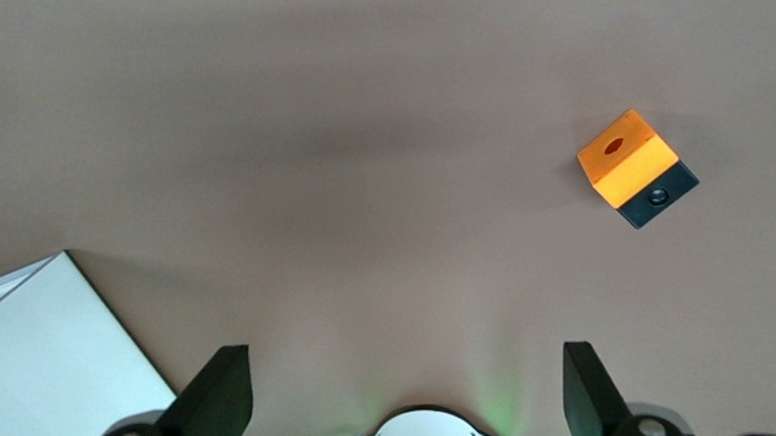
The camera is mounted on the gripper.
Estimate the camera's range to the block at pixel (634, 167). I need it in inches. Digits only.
18.3
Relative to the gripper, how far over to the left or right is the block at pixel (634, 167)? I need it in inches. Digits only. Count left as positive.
-7.2
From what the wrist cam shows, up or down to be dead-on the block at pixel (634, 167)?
up
